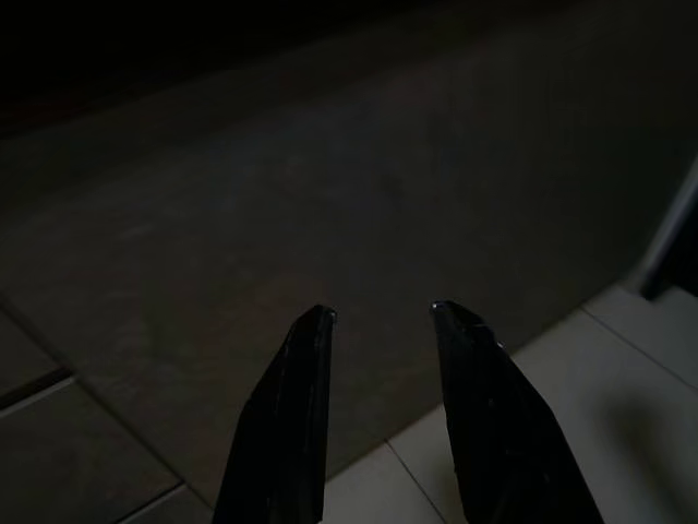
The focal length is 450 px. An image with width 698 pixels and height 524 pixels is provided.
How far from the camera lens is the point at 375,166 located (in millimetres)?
415

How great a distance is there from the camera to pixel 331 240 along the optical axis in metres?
0.44

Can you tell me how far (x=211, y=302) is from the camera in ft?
1.33

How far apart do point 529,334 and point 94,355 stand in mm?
823

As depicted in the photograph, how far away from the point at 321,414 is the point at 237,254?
323mm

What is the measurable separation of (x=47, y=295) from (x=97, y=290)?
32 millimetres

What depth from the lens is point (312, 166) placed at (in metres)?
0.38

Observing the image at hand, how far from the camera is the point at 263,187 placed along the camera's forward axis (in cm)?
36.2

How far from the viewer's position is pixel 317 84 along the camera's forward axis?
1.099ft

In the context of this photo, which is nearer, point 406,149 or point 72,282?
point 72,282

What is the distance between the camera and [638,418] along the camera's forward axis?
0.87 m

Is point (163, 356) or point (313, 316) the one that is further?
point (163, 356)

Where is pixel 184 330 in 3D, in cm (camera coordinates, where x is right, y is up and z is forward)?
(-15.2, -6.9, 40.7)

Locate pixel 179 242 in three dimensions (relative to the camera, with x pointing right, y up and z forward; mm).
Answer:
(-135, 10, 351)

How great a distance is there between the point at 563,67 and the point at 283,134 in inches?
13.12

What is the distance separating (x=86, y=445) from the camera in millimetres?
427

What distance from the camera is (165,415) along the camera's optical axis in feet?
1.52

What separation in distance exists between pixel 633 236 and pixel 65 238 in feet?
3.28

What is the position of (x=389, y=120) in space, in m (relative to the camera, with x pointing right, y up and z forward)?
(0.036, 0.120, 0.392)

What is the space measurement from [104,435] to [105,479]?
79mm

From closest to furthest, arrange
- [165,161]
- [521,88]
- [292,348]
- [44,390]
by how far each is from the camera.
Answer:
[292,348]
[165,161]
[44,390]
[521,88]

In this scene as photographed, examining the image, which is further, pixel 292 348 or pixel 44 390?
pixel 44 390

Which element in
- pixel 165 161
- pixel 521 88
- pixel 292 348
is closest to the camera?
pixel 292 348
